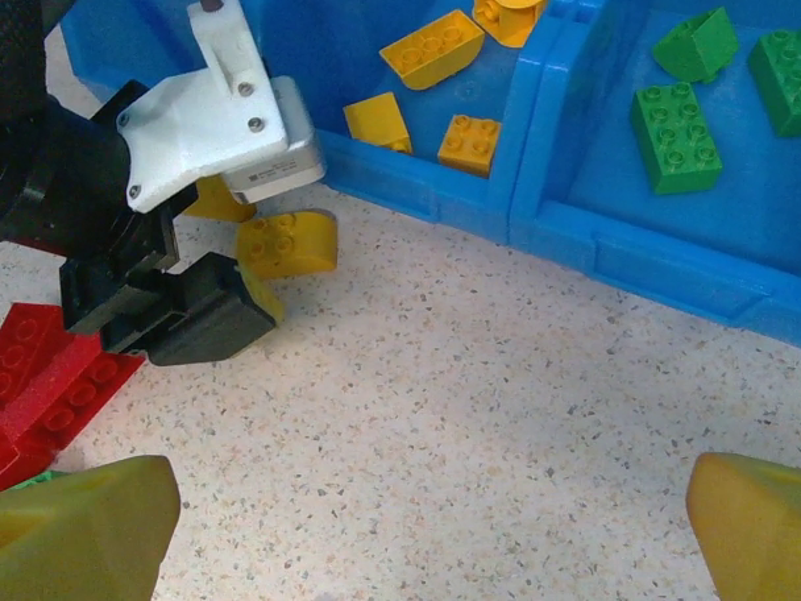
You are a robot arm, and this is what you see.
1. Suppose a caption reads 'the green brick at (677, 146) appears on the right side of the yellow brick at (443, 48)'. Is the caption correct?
yes
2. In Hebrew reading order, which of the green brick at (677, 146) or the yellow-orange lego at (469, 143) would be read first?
the green brick
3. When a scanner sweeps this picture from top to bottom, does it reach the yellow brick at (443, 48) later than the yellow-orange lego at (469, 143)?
no
